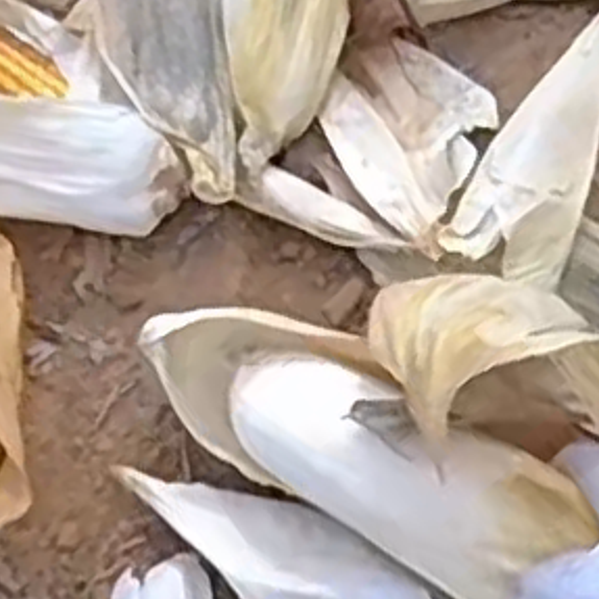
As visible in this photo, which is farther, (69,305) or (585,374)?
(69,305)

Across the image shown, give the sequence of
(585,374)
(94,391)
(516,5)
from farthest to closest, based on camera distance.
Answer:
(516,5)
(94,391)
(585,374)

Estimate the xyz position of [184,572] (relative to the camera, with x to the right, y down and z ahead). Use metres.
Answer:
(-0.056, 0.131, 0.609)

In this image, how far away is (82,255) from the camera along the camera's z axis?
0.686 meters

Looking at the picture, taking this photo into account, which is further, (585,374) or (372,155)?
(372,155)

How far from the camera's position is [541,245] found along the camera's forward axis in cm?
64.7

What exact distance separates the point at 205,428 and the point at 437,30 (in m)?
0.301

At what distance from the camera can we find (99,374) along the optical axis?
2.145 feet

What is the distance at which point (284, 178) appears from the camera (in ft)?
2.233

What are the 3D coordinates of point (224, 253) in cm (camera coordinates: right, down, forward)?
(-4.3, -2.6, 68.9)

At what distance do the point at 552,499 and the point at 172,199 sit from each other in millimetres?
274

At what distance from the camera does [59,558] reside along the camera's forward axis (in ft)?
2.002

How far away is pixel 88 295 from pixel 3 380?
137 millimetres

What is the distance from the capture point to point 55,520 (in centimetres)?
61.5

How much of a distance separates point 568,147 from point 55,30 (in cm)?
31.7

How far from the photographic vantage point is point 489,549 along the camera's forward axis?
0.514 metres

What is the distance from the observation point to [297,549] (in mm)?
593

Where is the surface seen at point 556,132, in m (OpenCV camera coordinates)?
(0.145, -0.094, 0.680)

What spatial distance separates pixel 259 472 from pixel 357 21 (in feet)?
0.884

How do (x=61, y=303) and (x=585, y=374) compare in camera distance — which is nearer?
(x=585, y=374)

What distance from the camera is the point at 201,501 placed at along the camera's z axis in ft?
2.028

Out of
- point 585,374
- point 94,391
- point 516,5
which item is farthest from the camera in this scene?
point 516,5

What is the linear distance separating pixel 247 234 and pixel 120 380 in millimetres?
110
